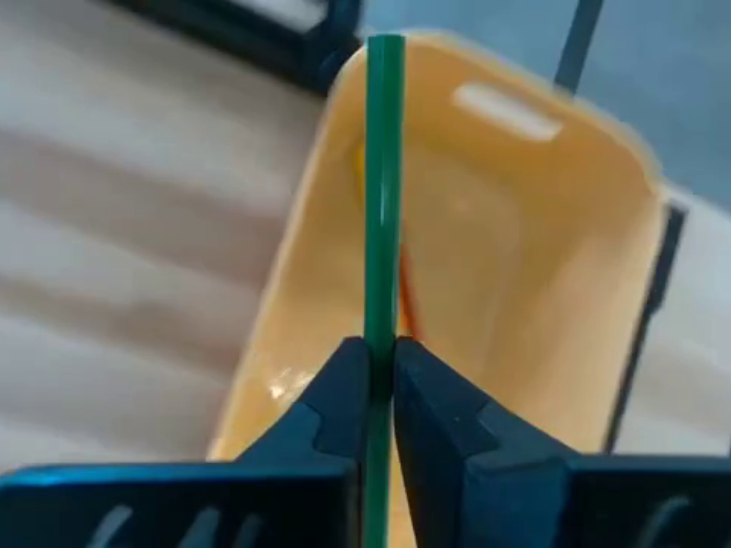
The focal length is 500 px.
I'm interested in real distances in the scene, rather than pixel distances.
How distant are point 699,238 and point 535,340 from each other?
15.9 centimetres

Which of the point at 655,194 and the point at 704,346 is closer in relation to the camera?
the point at 655,194

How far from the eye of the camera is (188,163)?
8.86 inches

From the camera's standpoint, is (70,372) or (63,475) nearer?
(63,475)

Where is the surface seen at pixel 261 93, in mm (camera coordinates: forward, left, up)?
(237, 51, 87)

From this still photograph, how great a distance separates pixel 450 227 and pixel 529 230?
0.147ft

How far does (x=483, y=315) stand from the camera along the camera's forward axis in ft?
0.898

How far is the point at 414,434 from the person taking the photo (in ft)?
0.263

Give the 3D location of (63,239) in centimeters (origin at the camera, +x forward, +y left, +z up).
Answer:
(20.8, 13.2, 1.5)

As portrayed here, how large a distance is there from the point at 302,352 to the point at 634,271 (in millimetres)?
153

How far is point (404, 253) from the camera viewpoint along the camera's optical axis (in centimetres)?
25.7

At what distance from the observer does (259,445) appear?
62mm

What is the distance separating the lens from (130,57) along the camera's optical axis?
0.217 meters

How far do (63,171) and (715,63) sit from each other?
5.224 feet

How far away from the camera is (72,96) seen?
20.9 centimetres

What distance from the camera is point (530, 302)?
0.871ft

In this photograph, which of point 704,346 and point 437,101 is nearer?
point 437,101

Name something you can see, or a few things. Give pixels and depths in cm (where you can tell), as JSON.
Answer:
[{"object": "small yellow-orange bin", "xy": [526, 259], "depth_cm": 27.3}, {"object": "reddish stick", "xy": [408, 312], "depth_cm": 25.7}, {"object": "thin green pencil", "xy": [383, 183]}]
